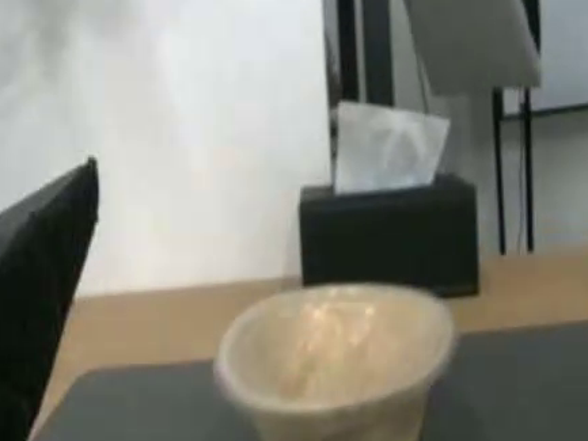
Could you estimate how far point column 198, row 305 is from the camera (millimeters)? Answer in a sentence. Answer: I'd say 800 millimeters.
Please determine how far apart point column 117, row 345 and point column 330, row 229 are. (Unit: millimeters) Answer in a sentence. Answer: The distance is about 247 millimeters.
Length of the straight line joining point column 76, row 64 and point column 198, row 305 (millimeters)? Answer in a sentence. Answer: It's about 299 millimeters.
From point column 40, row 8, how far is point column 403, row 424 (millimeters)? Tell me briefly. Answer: Somewhere around 700 millimeters.
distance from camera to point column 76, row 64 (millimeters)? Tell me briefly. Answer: Close to 870 millimeters.
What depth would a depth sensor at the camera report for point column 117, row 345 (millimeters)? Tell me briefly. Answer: Around 705 millimeters.
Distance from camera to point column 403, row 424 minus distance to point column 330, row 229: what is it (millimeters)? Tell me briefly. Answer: Something like -350 millimeters.
